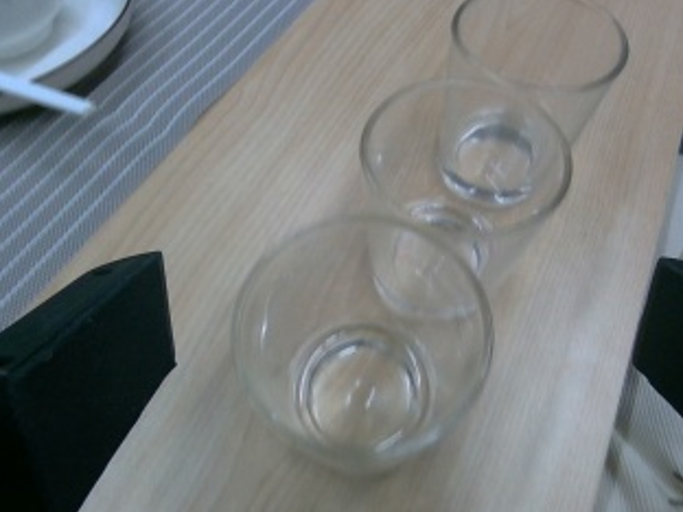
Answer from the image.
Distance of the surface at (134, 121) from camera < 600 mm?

Yes

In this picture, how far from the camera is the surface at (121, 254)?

Roughly 251 mm

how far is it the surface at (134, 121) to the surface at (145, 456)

Roughly 198 mm

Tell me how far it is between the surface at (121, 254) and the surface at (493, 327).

Roughly 192 mm

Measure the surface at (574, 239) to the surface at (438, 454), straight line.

Roughly 133 mm

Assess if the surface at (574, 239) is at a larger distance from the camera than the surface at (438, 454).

Yes

